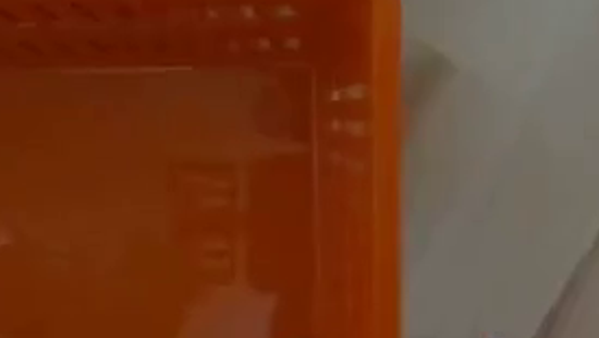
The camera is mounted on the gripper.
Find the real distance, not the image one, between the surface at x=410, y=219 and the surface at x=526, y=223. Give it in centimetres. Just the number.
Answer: 3.8
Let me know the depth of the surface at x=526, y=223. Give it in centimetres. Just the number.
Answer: 22.7
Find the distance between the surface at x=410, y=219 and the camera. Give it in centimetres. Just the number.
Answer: 23.0
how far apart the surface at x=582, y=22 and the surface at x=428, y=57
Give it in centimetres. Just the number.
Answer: 4.9
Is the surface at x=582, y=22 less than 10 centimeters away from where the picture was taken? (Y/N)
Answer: N
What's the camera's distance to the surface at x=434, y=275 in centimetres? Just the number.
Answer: 23.1
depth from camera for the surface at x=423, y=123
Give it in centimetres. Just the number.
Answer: 22.6
